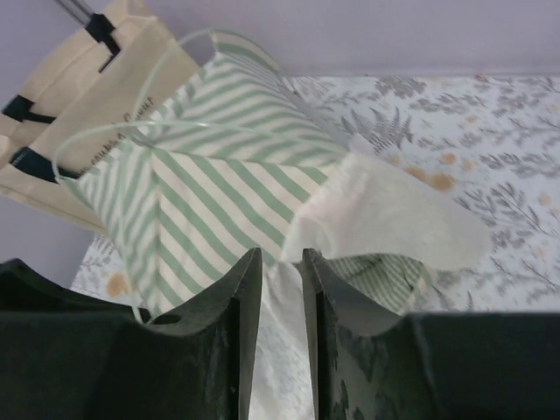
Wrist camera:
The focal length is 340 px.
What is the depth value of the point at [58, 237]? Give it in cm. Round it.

71cm.

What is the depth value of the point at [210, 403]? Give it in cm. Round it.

7cm.

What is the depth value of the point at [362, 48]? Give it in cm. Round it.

55cm.

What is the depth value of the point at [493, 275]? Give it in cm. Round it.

42cm.

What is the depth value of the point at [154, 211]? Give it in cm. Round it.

26cm.

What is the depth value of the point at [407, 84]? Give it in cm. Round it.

55cm.

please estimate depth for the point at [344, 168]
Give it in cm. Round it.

23cm.

